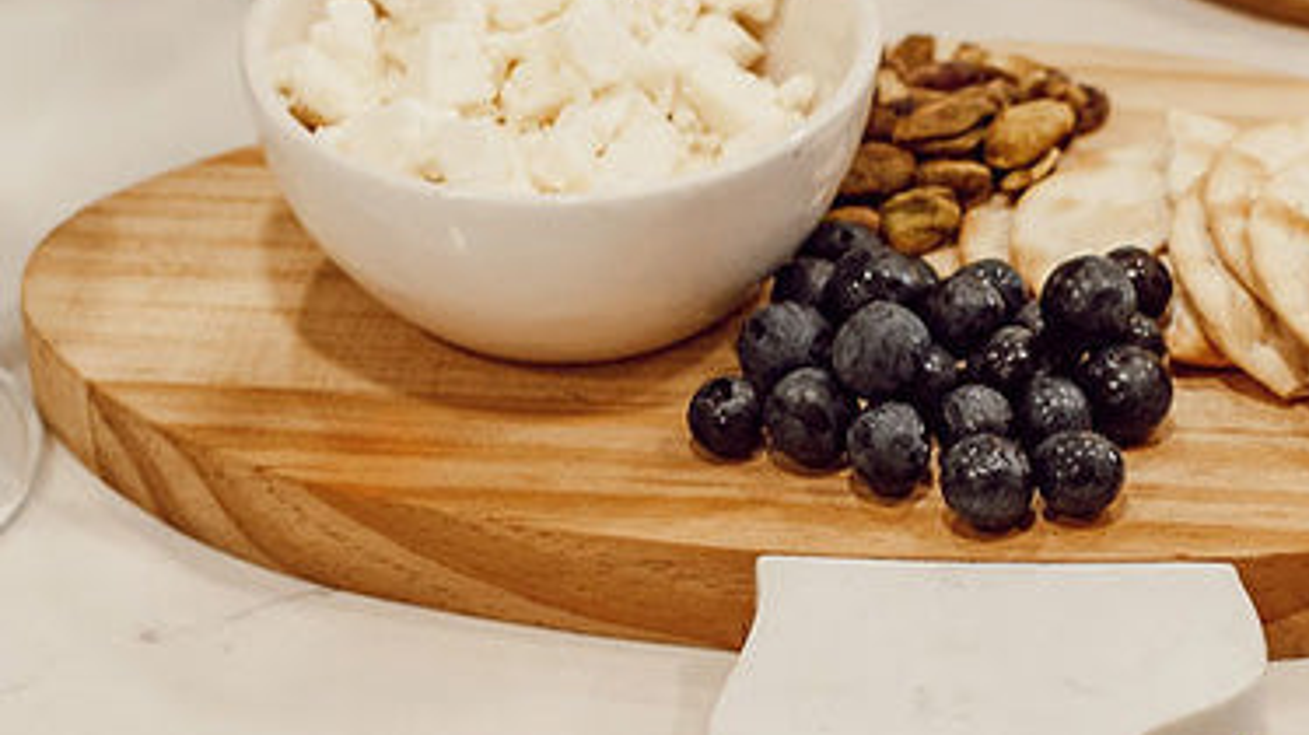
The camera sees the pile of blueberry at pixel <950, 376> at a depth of 802 millimeters.
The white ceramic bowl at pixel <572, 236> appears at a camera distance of 792 millimeters.
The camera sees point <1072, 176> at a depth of 864 millimeters.
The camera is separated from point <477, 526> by 793 millimeters.
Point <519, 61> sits 817 millimeters from the camera.
